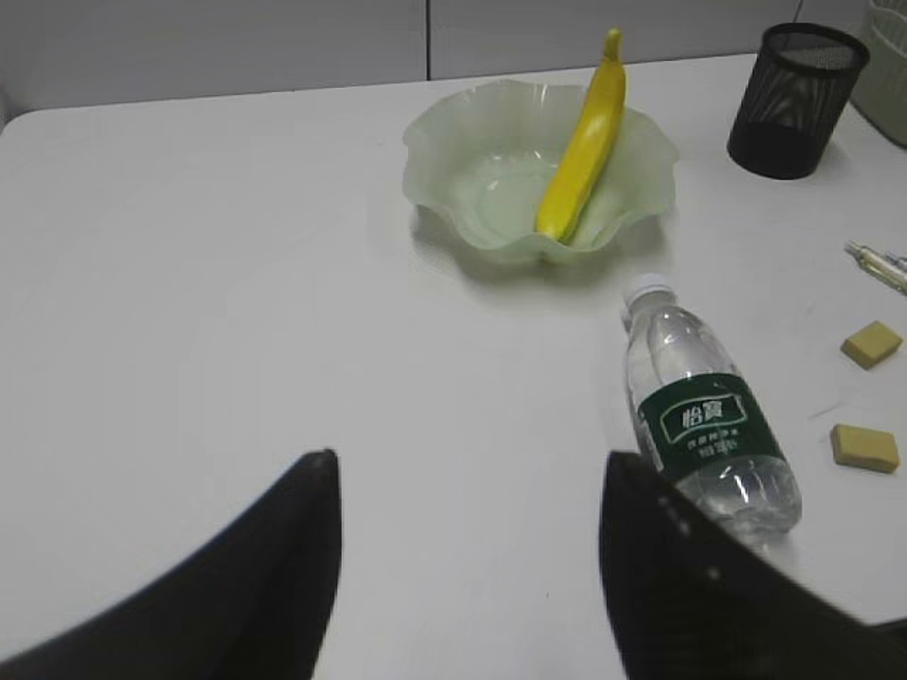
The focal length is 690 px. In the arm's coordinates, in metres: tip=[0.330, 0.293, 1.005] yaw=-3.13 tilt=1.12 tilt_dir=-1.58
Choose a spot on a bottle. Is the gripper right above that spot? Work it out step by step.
Bottle: pixel (703, 432)
Going straight down, the gripper lands: below the picture
Error right in the picture ≈ 0.135 m
Error up in the picture ≈ 0.147 m
Picture right, in the arm's axes = (cos(yaw), sin(yaw)) = (cos(-3.13), sin(-3.13)) = (-1.000, -0.012)
Picture up, in the arm's axes = (-sin(yaw), cos(yaw)) = (0.012, -1.000)
Move = error right × picture right + error up × picture up = 0.135 × (-1.000, -0.012) + 0.147 × (0.012, -1.000) = (-0.133, -0.149) m
Target = tip + move = (0.330, 0.293) + (-0.133, -0.149) = (0.197, 0.144) m
Length of the move = √((-0.133)² + (-0.149)²) = 0.200 m
Lined up (within 0.02 m)? 0.200 ≥ 0.02, so no
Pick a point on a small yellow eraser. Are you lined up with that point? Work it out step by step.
Small yellow eraser: pixel (858, 446)
Going straight down, the gripper lands: below the picture
Error right in the picture ≈ 0.238 m
Error up in the picture ≈ 0.166 m
Picture right, in the arm's axes = (cos(yaw), sin(yaw)) = (cos(-3.13), sin(-3.13)) = (-1.000, -0.012)
Picture up, in the arm's axes = (-sin(yaw), cos(yaw)) = (0.012, -1.000)
Move = error right × picture right + error up × picture up = 0.238 × (-1.000, -0.012) + 0.166 × (0.012, -1.000) = (-0.236, -0.169) m
Target = tip + move = (0.330, 0.293) + (-0.236, -0.169) = (0.094, 0.124) m
Length of the move = √((-0.236)² + (-0.169)²) = 0.290 m
Lined up (within 0.02 m)? 0.290 ≥ 0.02, so no
